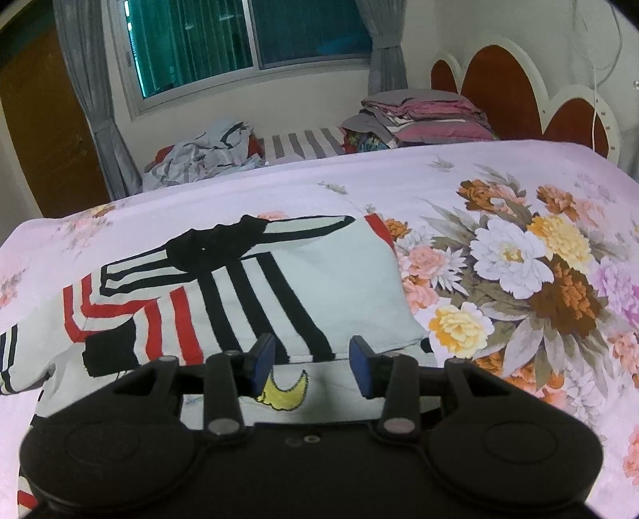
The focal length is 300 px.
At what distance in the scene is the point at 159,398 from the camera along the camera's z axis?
63mm

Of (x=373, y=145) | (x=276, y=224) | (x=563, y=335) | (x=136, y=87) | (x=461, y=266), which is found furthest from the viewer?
(x=136, y=87)

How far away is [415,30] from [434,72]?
1.051 ft

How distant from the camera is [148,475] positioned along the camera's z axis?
0.121 ft

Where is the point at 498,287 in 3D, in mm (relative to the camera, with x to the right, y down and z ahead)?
(202, 18, 281)

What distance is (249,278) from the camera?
324 mm

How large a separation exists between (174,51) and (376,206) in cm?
184.5

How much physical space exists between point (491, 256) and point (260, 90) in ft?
5.75

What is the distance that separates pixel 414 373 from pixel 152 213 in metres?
0.56

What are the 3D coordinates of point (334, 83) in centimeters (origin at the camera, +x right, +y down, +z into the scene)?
(12.3, -119.0, 160.2)

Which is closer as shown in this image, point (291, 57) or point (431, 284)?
point (431, 284)

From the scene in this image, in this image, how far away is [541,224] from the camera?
0.35 metres

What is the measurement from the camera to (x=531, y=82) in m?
0.78

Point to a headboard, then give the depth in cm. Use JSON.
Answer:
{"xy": [503, 92], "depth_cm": 97.0}

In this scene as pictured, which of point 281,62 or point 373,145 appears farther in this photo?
point 281,62

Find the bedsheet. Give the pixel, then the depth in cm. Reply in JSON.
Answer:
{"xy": [519, 279], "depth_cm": 28.2}

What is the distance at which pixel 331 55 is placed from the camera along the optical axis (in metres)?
1.52

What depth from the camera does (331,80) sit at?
159.0 cm

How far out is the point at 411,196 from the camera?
0.44 metres
